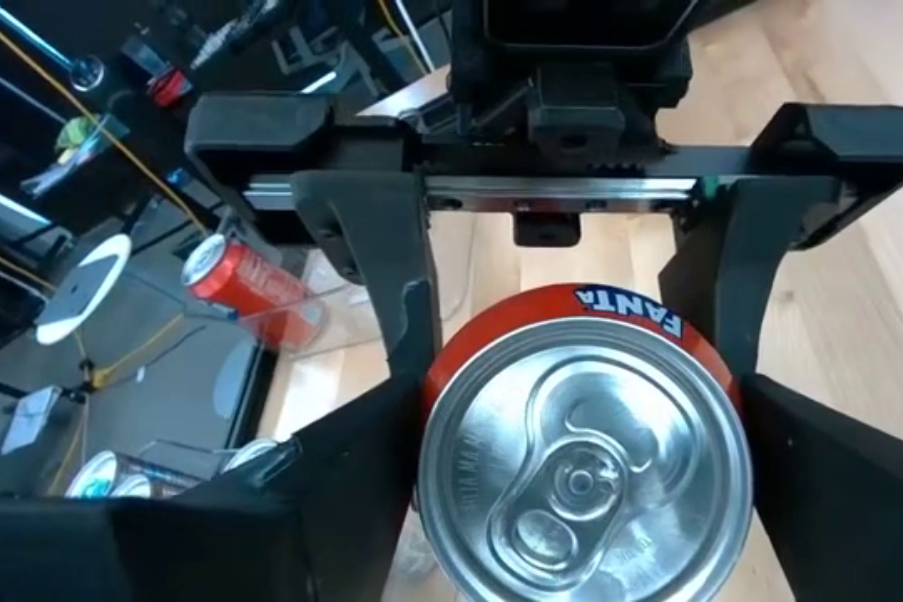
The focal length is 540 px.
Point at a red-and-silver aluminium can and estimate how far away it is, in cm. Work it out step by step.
Position in the image: (231, 278)
Opposite edges: (192, 251), (318, 334)
Apparent size = √((318 - 192)² + (334 - 251)²) = 151 px
Real size ≈ 13.2 cm
Depth = focal length × real size / apparent size = 540 × 13.2 / 151 = 47.2 cm
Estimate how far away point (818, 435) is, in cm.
7.6
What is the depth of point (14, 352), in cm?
350.4
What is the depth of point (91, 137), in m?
2.25
